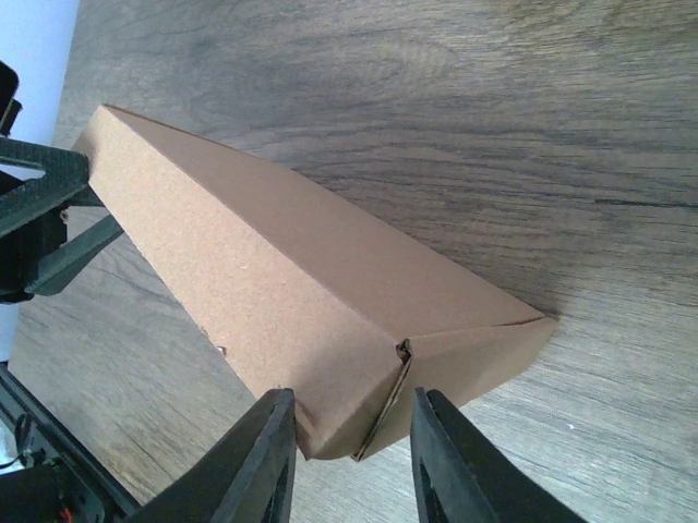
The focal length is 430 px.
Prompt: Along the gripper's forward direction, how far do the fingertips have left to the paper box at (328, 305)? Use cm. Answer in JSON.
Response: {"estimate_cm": 1.5}

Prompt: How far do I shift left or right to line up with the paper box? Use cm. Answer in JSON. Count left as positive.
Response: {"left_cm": 0.6}

